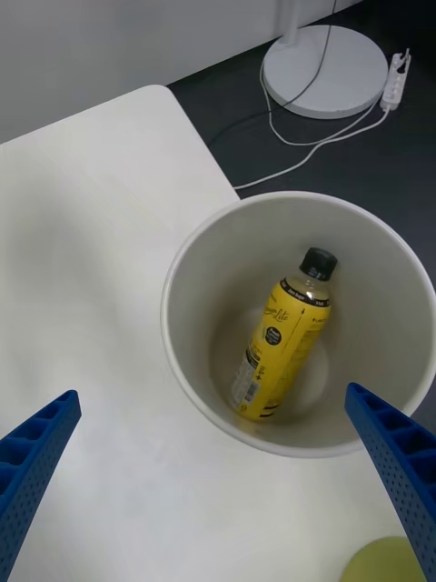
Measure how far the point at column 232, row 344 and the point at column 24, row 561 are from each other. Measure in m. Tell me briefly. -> It comes to 0.354 metres.
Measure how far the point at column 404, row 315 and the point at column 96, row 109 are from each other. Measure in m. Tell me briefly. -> It comes to 0.648 metres.
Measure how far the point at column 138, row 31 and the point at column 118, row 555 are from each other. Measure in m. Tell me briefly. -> It comes to 1.664 metres.
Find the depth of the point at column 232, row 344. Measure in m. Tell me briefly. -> It's roughly 0.495 metres from the lens.
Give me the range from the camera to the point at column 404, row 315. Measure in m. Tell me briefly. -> About 0.297 metres.
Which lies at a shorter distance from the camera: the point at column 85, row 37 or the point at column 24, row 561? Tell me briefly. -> That would be the point at column 24, row 561.
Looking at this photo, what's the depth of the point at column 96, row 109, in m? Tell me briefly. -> Maybe 0.670 metres.
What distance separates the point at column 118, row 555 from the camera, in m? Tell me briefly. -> That's 0.410 metres.
